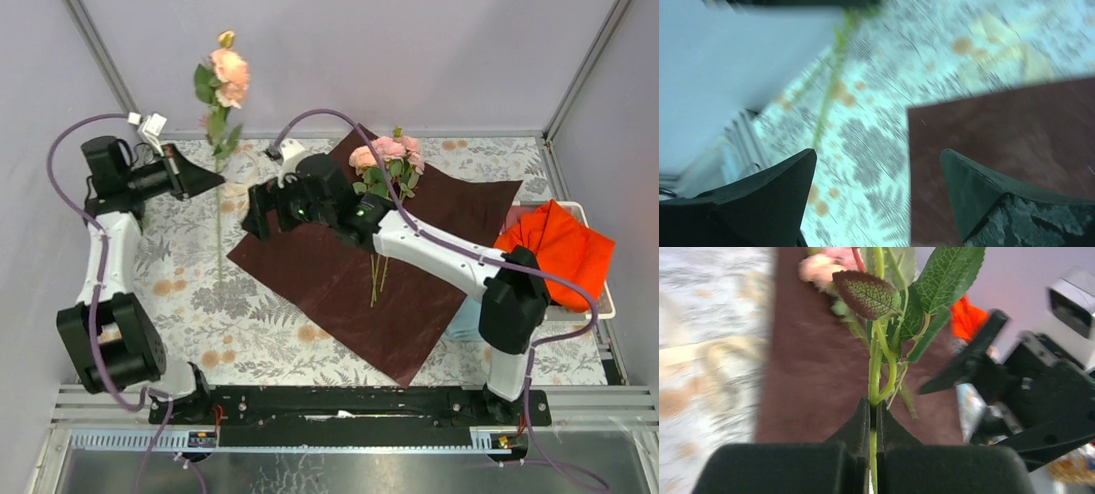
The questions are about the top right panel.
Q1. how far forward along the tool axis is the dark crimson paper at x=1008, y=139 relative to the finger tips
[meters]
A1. 0.12 m

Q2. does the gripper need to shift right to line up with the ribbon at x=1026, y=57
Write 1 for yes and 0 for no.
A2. 1

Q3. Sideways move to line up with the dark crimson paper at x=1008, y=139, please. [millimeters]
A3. 197 mm right

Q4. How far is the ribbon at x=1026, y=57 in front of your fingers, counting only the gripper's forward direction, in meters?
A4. 0.23 m

